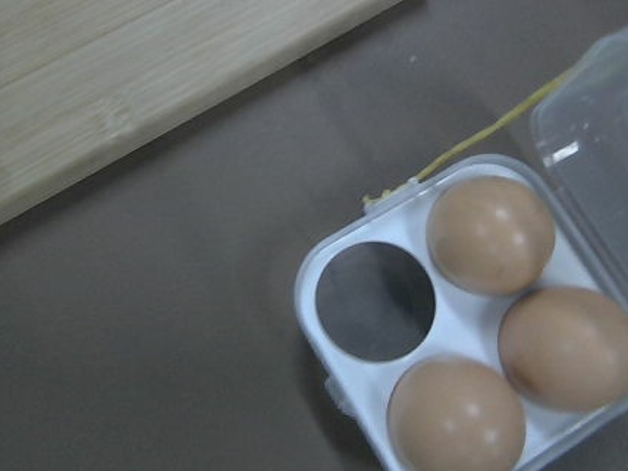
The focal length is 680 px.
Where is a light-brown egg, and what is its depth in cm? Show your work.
Pixel: (490, 226)
Edge pixels: (427, 235), (553, 235)
Size in pixels = 553 - 427 = 126 px
Actual size ~ 4.2 cm
Depth = focal length * actual size / size in pixels = 680 * 4.2 / 126 = 22.7 cm
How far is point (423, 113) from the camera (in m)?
0.288
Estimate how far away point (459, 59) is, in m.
0.296
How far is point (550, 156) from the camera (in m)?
0.240
